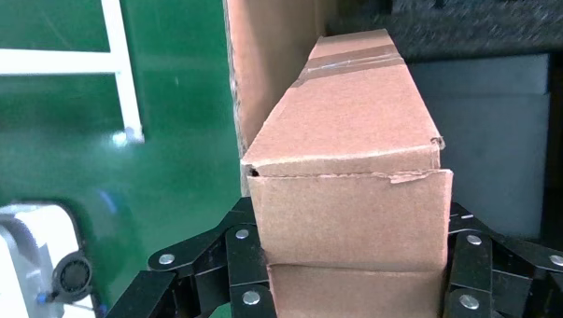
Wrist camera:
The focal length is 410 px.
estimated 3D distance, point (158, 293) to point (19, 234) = 1.875 meters
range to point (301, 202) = 0.117 meters
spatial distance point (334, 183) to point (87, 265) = 2.015 meters
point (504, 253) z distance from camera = 0.118 meters
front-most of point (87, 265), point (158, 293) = point (158, 293)
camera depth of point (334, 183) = 0.112 meters
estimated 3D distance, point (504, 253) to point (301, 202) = 0.065 meters
